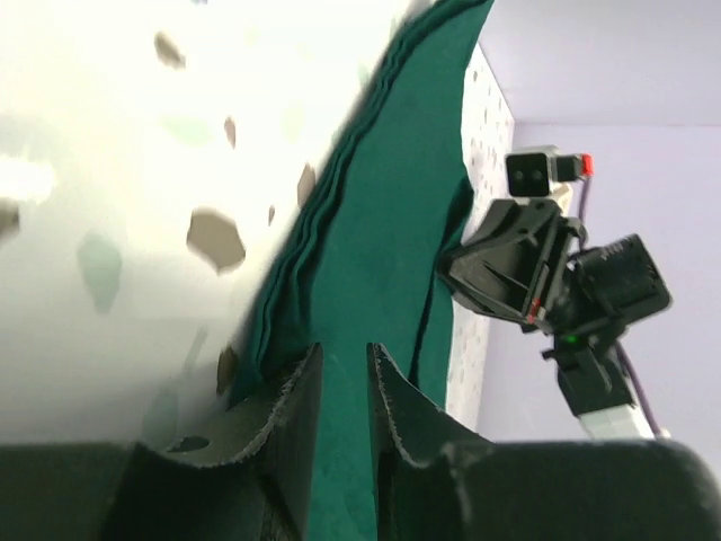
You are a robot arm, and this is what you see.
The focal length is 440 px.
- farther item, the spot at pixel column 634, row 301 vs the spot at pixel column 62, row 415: The spot at pixel column 634, row 301.
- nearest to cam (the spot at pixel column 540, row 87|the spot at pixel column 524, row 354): The spot at pixel column 540, row 87.
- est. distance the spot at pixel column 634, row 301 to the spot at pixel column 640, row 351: 450 millimetres.
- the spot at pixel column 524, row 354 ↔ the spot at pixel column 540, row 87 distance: 483 millimetres.
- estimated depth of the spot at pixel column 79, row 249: 69 millimetres.
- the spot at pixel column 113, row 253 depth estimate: 75 millimetres.
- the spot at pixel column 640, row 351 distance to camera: 745 millimetres.
